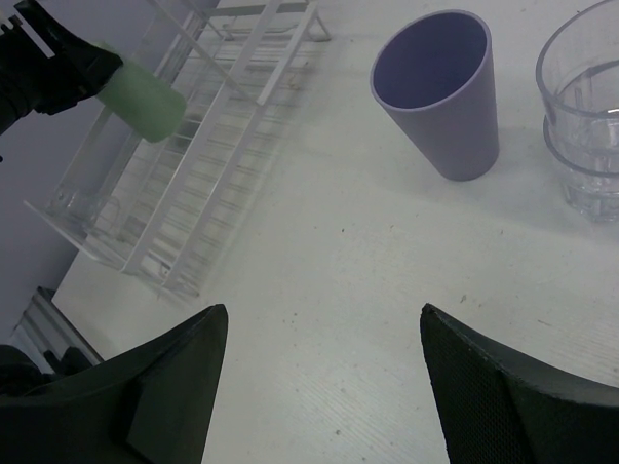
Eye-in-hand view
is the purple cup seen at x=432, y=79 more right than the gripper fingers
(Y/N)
Y
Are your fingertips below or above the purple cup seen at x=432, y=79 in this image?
In the image, the fingertips are below the purple cup seen at x=432, y=79.
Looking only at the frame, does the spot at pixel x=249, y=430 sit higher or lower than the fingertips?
The spot at pixel x=249, y=430 is lower in the frame.
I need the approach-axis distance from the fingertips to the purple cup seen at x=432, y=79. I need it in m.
0.249 metres or so.
